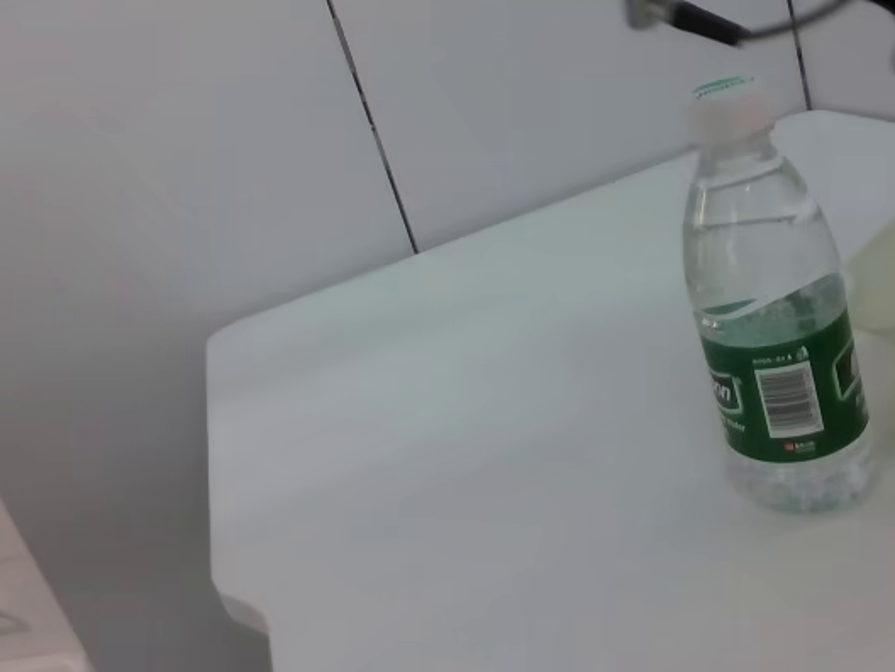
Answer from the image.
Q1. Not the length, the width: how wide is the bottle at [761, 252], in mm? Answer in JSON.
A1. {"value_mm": 57}

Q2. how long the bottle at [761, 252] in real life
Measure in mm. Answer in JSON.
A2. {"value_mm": 180}

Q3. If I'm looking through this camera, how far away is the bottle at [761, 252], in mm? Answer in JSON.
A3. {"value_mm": 394}

